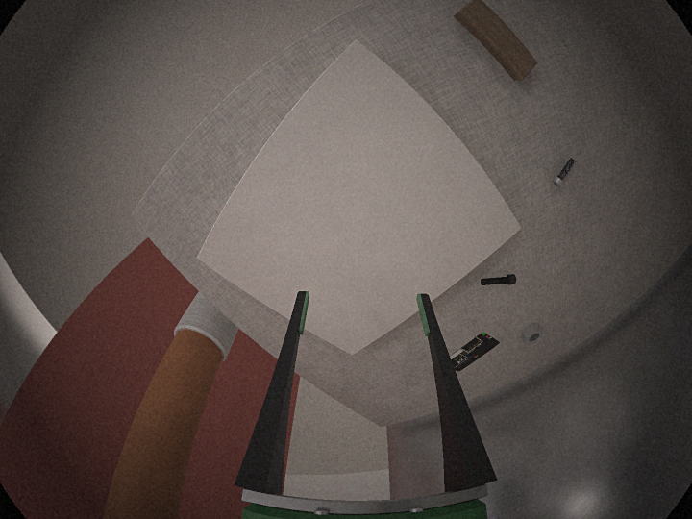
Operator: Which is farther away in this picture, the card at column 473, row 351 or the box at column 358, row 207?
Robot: The card is deeper.
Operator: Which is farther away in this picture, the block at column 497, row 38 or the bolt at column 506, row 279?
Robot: The bolt is deeper.
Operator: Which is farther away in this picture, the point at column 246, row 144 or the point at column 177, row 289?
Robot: The point at column 177, row 289 is deeper.
